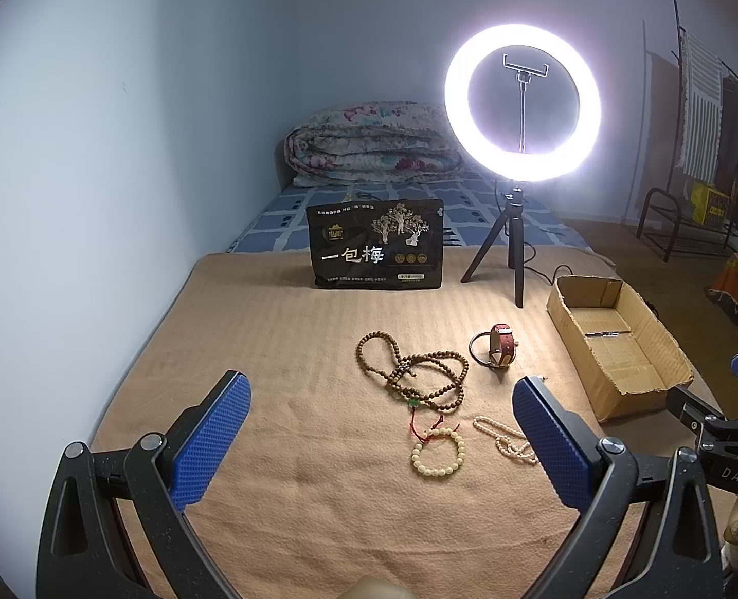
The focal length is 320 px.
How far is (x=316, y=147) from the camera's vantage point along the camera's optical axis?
3.590 feet

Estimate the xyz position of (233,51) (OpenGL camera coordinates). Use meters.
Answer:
(-0.400, 0.710, -0.642)

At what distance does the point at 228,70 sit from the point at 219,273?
22.82 inches

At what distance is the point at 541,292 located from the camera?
1.783ft

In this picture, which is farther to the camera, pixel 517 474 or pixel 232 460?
pixel 232 460

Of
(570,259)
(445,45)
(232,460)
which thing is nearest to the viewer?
(232,460)

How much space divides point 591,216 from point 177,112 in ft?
7.479

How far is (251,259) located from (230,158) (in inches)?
13.05

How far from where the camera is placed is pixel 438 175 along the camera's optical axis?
1187 millimetres

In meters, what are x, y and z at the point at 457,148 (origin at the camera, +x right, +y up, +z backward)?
(0.346, 0.590, -1.105)

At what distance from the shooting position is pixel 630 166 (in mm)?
1449

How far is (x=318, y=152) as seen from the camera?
1.109 meters

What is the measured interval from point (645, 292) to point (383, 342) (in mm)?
1387

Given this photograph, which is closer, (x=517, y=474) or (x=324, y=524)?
(x=324, y=524)

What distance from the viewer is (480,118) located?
0.405 meters

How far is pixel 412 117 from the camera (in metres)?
1.040

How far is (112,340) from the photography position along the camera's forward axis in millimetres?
382

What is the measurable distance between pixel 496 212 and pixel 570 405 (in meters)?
0.741

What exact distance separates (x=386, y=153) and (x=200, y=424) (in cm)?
122.1

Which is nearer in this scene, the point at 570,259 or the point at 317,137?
the point at 570,259

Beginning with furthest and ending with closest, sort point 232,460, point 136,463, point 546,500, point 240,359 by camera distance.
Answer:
1. point 240,359
2. point 232,460
3. point 546,500
4. point 136,463

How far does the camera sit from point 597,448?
62mm

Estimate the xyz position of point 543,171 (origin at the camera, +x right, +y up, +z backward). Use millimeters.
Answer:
(282, 205, -427)
